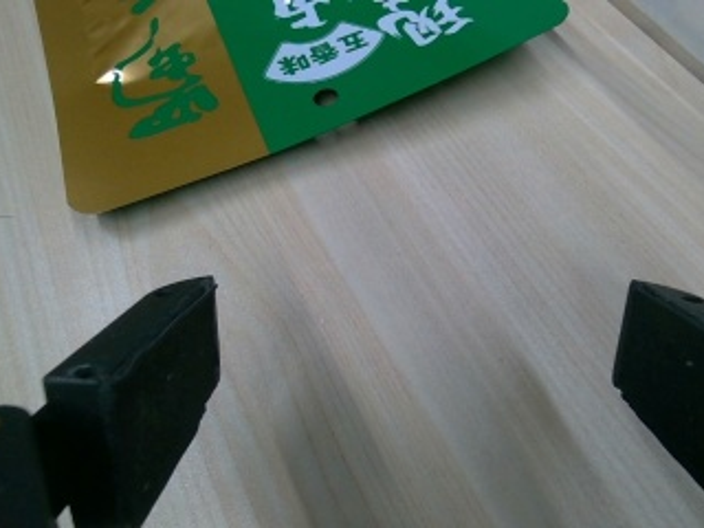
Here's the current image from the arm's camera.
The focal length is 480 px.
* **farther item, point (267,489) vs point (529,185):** Point (529,185).
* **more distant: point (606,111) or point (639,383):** Point (606,111).
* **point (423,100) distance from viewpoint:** 15.9 centimetres.
